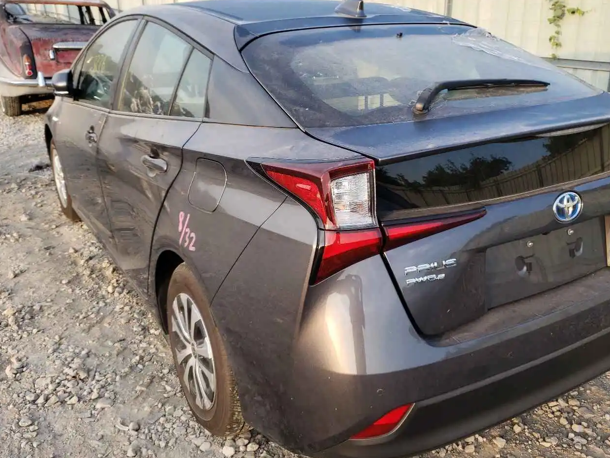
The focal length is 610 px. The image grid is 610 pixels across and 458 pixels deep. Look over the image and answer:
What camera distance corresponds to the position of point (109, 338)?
11.4 ft

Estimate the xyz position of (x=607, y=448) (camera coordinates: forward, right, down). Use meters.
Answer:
(2.47, 1.25, 0.91)

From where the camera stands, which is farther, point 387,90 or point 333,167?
point 387,90

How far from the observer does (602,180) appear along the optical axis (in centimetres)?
209

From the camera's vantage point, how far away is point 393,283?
177 centimetres

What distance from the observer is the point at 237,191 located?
6.84ft

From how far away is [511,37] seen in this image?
837 cm

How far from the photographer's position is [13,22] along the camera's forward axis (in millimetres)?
9192

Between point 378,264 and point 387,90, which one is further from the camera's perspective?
point 387,90

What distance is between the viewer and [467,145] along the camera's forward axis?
186cm

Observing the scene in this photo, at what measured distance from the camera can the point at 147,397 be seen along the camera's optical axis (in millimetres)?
2944

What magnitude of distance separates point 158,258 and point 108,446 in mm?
813

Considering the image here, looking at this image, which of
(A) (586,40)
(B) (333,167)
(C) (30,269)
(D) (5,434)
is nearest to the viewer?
(B) (333,167)

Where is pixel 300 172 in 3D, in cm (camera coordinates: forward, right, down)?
(180, -1, -17)

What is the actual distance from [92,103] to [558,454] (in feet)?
10.3

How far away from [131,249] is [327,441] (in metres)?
1.66

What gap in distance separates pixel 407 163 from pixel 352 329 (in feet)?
1.70

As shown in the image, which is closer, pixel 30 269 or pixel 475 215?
pixel 475 215

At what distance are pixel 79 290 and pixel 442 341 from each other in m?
2.89

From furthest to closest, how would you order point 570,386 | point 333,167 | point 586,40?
point 586,40 > point 570,386 > point 333,167

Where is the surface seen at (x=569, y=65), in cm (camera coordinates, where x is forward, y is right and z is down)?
(769, 344, -213)

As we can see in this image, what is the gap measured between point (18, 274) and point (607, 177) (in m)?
3.74

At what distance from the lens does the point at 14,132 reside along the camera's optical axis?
28.5ft
